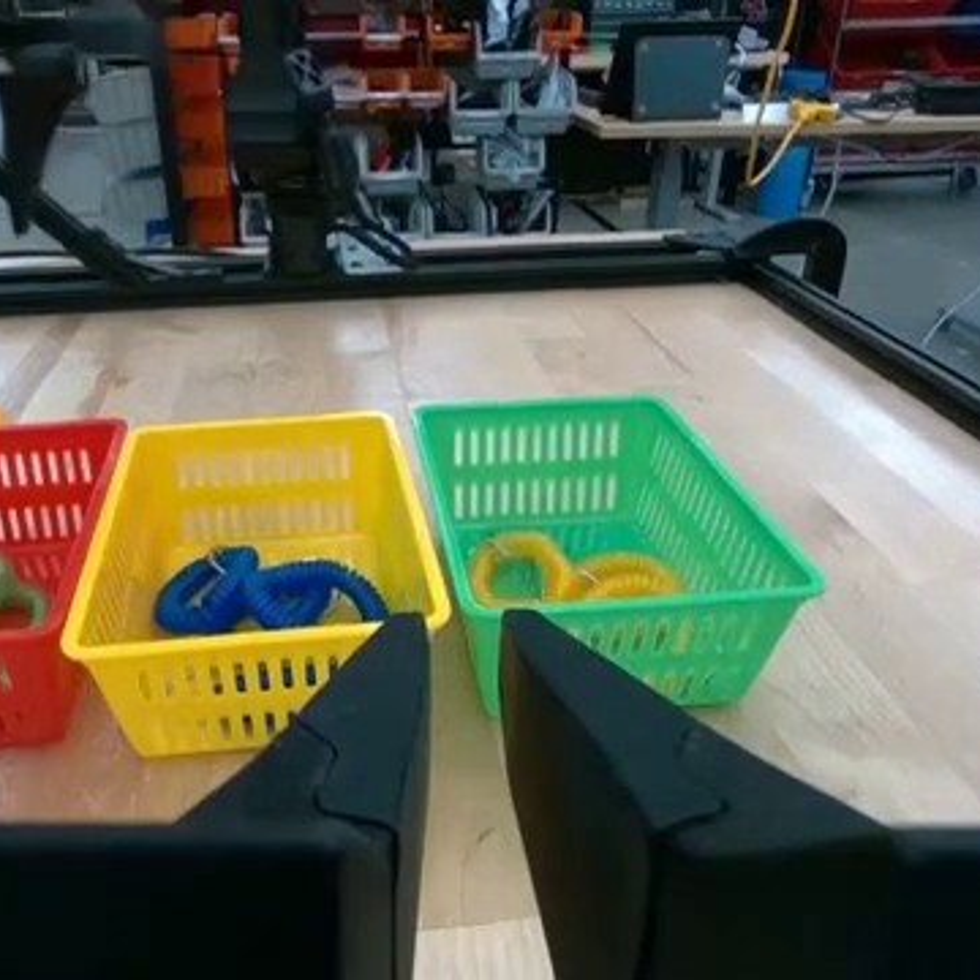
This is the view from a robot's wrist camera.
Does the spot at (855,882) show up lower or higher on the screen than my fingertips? Lower
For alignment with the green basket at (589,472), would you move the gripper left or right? Right
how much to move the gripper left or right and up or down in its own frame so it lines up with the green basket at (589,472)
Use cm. Right 8.3 cm / down 7.1 cm
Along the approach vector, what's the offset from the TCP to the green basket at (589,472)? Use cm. 27.4 cm
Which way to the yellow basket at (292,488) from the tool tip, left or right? Left
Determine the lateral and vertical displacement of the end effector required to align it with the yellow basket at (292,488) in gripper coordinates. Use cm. Left 4.7 cm / down 7.4 cm
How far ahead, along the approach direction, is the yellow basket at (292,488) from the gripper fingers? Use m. 0.262 m
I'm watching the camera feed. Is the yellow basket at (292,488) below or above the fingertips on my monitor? Above
